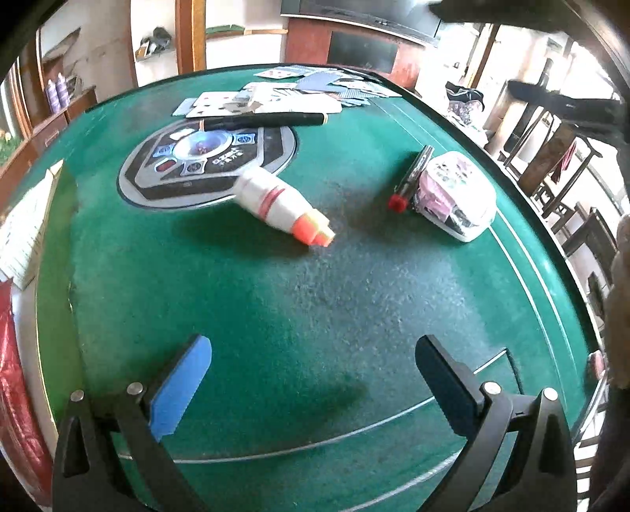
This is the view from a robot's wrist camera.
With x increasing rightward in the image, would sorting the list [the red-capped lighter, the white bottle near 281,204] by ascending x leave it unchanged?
no
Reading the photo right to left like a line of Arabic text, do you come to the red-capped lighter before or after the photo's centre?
before
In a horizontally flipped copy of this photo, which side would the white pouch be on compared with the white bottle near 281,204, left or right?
left
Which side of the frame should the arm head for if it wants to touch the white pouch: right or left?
right
